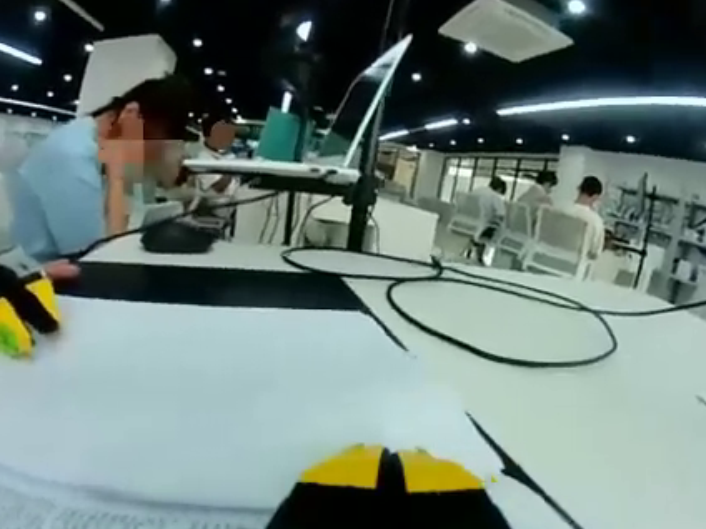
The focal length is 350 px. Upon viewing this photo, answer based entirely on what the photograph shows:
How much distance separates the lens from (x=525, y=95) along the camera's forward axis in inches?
158.39

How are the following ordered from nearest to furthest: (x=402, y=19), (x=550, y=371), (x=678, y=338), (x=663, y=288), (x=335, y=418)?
(x=335, y=418)
(x=550, y=371)
(x=678, y=338)
(x=402, y=19)
(x=663, y=288)

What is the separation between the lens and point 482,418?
0.165 m

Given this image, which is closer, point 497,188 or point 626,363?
point 626,363

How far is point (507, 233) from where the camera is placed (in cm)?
339.4

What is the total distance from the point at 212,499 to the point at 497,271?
1.927 feet

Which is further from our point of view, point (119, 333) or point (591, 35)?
point (591, 35)

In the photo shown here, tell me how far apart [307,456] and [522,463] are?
9.7 centimetres

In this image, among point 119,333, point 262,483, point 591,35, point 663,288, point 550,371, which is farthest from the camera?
point 663,288

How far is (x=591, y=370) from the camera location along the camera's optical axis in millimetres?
234

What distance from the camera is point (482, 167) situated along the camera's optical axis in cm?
540.5

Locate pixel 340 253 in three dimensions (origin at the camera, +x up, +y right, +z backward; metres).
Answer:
(0.016, -0.019, -0.527)

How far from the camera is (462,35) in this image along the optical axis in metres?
2.800

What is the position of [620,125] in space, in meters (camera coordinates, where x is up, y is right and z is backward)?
(2.207, 3.921, -3.823)

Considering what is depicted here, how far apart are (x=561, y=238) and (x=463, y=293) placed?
242.4 centimetres

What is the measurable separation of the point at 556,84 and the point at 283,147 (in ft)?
12.836

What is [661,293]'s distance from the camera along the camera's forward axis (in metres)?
3.568

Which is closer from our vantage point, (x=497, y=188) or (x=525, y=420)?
(x=525, y=420)

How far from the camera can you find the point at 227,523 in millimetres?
80

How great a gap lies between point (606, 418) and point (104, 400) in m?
0.285

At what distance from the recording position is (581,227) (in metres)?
2.169

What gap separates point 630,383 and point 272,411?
277 millimetres

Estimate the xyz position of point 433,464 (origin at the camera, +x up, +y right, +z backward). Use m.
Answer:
(-0.061, 0.023, -0.092)
